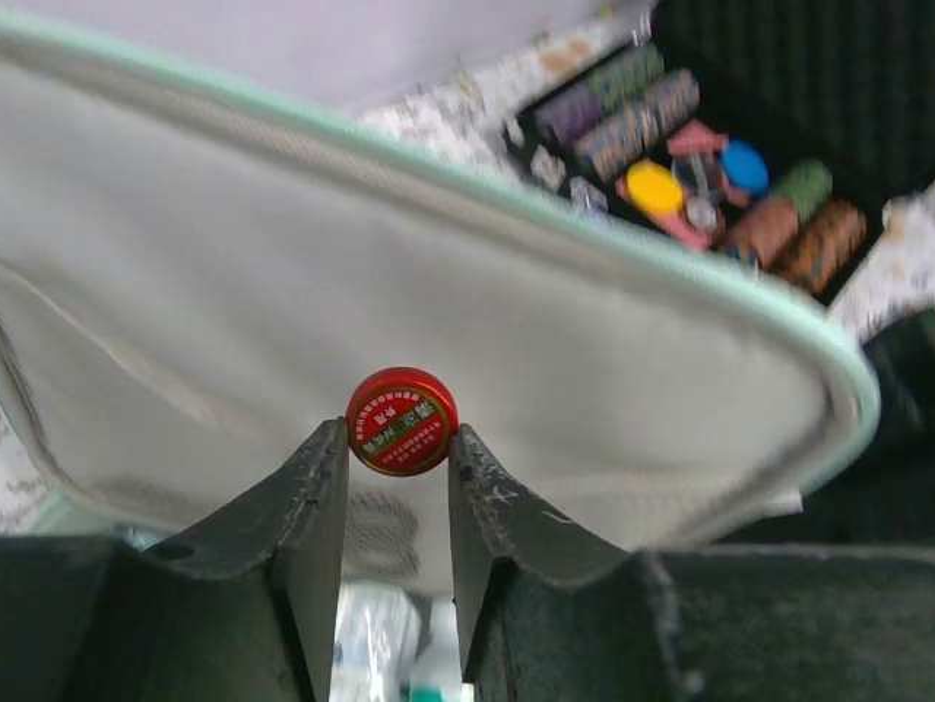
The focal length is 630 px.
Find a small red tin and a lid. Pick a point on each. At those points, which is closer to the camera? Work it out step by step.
Small red tin: at (399, 413), depth ≈ 14.2 cm
Lid: at (890, 76), depth ≈ 53.5 cm
Depths: 14.2 < 53.5
Closer to the camera: small red tin
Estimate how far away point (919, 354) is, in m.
0.167
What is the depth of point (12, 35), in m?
0.133
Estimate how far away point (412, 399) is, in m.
0.141
